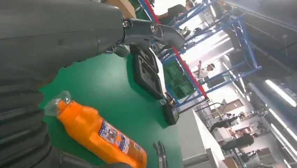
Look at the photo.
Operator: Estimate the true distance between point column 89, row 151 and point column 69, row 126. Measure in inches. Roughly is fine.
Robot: Somewhere around 4 inches.
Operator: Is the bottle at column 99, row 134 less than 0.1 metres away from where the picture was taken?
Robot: No
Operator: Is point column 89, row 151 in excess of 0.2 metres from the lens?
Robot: Yes
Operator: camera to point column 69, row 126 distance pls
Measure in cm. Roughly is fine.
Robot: Depth: 32 centimetres.
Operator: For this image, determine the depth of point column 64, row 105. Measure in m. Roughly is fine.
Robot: Around 0.33 metres.
